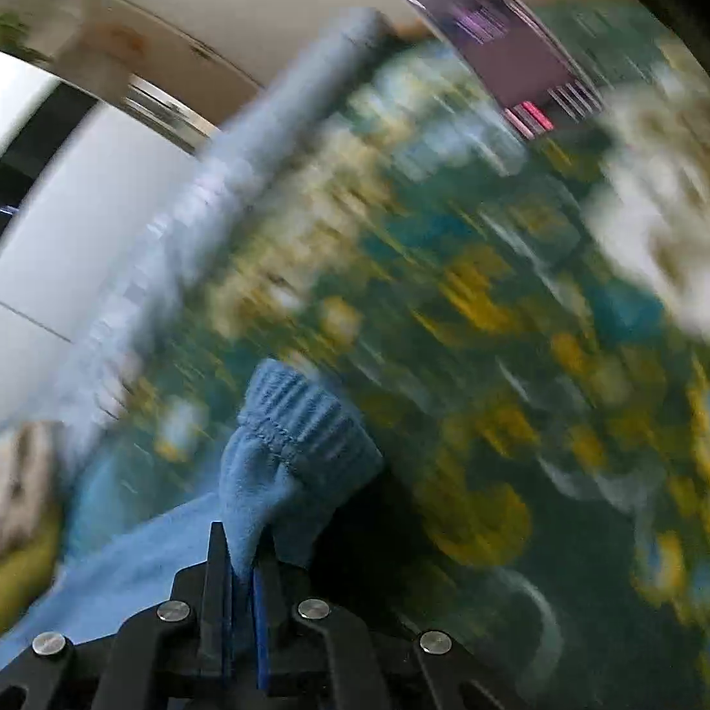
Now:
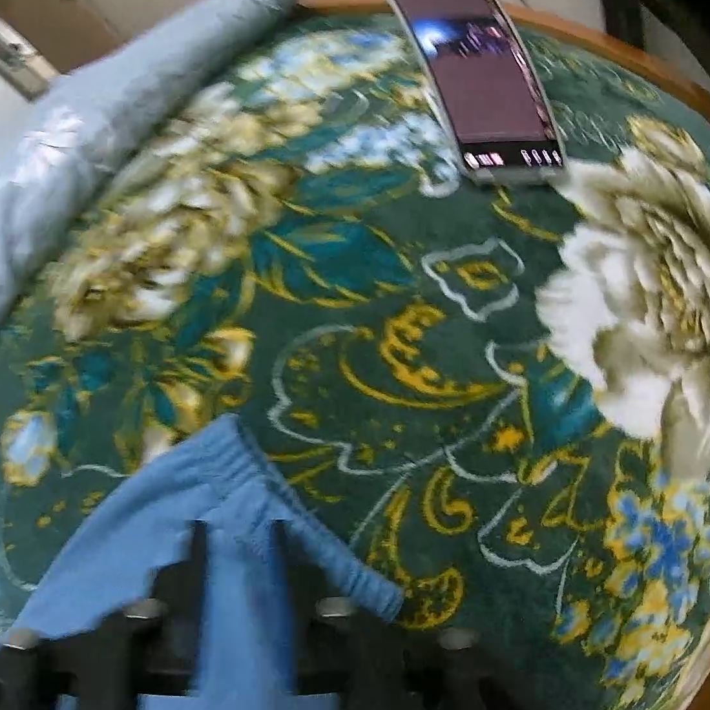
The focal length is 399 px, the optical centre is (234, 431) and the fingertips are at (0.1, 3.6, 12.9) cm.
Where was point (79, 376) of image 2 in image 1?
[228, 367]
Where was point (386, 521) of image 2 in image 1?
[455, 454]
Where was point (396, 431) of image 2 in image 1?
[470, 371]
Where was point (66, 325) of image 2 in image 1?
[221, 329]
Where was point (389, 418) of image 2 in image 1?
[465, 361]
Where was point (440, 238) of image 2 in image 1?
[510, 205]
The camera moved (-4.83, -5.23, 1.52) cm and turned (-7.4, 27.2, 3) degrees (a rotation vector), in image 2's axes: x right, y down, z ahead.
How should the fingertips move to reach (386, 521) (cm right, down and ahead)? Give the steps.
In image 1: (455, 454)
Lens distortion: too large to triangulate
Estimated depth ≈ 15.8 cm
Right of the camera ≈ 6.4 cm
Down from the camera ≈ 3.8 cm
From the fingertips = (right, down, depth) - fingertips = (6.4, 3.8, 15.8) - (0.1, 3.6, 12.9) = (6.3, 0.2, 2.9) cm
Between the fingers? no
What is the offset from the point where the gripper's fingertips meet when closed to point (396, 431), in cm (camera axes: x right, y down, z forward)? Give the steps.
In image 1: (470, 371)
Lens distortion: too large to triangulate
Estimated depth ≈ 16.6 cm
Right of the camera ≈ 7.2 cm
Down from the camera ≈ 0.0 cm
From the fingertips = (right, down, depth) - fingertips = (7.2, 0.0, 16.6) - (0.1, 3.6, 12.9) = (7.1, -3.6, 3.7) cm
Between the fingers? no
